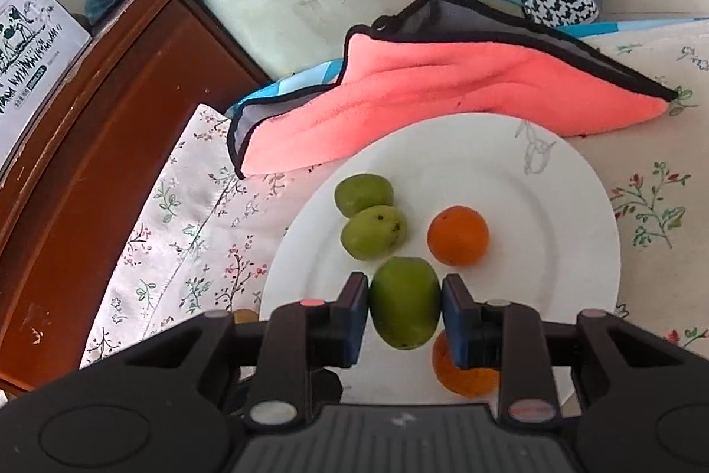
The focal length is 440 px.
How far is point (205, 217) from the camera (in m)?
0.38
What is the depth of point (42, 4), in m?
0.32
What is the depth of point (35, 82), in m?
0.32
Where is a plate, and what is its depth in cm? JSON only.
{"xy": [554, 256], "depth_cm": 19.2}
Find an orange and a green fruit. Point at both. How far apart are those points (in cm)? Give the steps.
Orange: at (458, 235), depth: about 20.4 cm
Green fruit: at (406, 288), depth: about 13.0 cm
Gap in the image plane: about 2.6 cm
Depth gap = 20.4 - 13.0 = 7.4 cm
Distance = sqrt(gap in the image plane^2 + depth gap^2) = sqrt(2.6^2 + 7.4^2) = 7.8 cm
